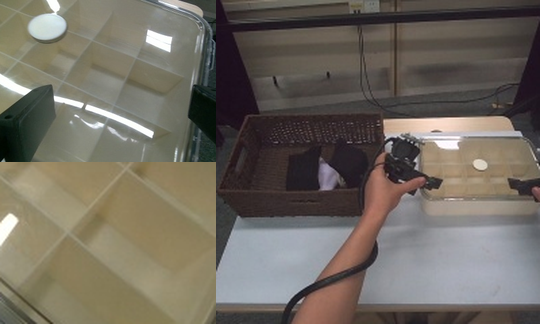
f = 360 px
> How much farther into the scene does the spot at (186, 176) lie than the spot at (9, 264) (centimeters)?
approximately 5.8 cm
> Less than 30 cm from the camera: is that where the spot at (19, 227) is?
yep
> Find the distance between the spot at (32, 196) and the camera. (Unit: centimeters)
approximately 22.8 cm
